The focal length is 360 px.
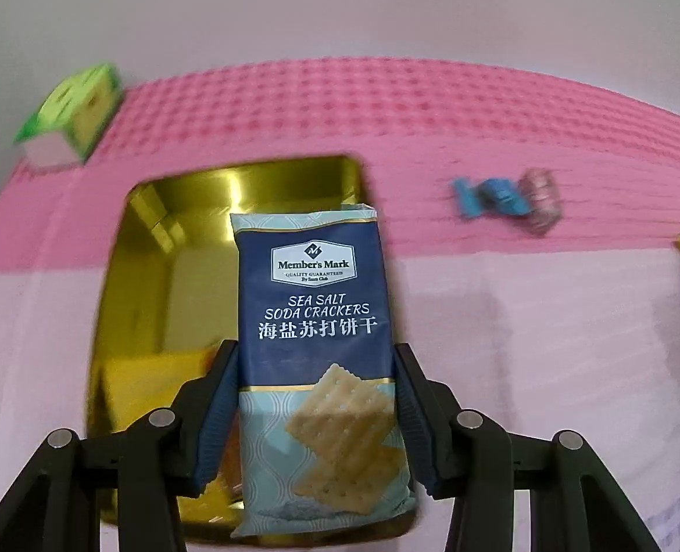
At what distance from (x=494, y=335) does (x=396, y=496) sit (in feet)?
0.526

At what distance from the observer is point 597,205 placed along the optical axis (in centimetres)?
28.5

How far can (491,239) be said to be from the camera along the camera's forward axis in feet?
0.870

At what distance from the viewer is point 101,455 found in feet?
0.205

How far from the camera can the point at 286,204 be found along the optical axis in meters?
0.274

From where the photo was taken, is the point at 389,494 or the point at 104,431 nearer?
the point at 389,494

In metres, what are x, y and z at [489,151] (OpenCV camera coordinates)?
(0.148, -0.119, 0.313)

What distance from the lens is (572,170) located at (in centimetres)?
30.6

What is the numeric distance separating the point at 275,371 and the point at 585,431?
0.744 ft

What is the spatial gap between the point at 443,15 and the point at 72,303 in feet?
1.664

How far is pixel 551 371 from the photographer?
21.4 centimetres

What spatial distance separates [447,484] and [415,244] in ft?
0.691

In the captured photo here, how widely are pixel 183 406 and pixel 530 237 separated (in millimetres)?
279

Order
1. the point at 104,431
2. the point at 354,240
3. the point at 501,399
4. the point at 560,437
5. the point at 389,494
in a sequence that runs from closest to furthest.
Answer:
the point at 560,437
the point at 389,494
the point at 354,240
the point at 104,431
the point at 501,399

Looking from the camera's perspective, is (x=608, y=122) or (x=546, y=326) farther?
(x=608, y=122)

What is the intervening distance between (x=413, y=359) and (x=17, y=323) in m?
0.336

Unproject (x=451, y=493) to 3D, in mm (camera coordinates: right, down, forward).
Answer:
(26, 49, 67)

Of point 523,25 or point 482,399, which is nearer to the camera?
point 482,399

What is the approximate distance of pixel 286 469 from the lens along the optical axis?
0.095 metres

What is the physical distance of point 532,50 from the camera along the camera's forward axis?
0.373 m

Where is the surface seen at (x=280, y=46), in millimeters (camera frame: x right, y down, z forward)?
(-70, -287, 377)

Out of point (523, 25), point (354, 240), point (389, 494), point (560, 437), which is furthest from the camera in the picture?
point (523, 25)

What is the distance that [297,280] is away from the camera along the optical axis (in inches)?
4.63
